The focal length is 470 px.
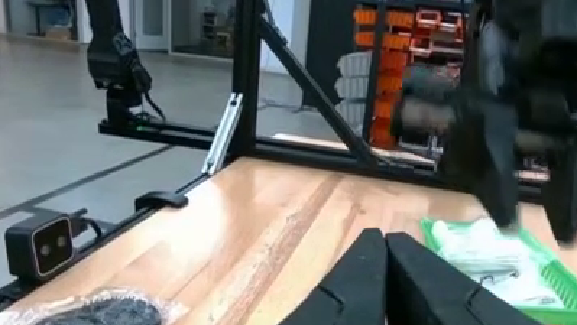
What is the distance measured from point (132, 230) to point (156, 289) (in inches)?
5.19

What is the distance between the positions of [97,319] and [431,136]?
0.930ft

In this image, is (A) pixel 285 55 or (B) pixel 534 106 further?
(A) pixel 285 55

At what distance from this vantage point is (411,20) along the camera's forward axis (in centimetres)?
256.5

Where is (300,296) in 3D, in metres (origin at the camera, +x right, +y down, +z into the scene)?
(0.012, 0.123, 0.428)

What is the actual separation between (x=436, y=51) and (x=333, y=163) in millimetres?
1938

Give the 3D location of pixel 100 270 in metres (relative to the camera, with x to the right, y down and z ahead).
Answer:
(-0.175, 0.102, 0.458)

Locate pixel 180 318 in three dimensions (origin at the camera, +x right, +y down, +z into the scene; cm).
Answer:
(-8.7, 12.7, 39.0)

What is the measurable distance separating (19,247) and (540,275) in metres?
0.45

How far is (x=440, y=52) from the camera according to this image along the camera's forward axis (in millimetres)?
2490

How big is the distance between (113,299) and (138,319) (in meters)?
0.04

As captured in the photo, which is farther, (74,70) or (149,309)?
(74,70)

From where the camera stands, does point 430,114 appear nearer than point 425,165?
Yes

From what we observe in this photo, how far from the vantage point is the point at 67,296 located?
0.41 metres

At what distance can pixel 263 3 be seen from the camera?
0.78 meters

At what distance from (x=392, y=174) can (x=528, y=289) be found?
0.42 m

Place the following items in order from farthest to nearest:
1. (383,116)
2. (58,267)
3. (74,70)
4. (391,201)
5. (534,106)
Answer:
1. (74,70)
2. (383,116)
3. (391,201)
4. (58,267)
5. (534,106)

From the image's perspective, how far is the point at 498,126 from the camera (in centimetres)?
27.5

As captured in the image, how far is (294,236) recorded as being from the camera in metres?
0.55

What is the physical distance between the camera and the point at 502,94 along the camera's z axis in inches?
11.63

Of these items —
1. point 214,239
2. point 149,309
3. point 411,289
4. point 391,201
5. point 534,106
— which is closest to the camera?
point 411,289

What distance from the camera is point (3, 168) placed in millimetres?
3112

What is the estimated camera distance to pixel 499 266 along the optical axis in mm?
392
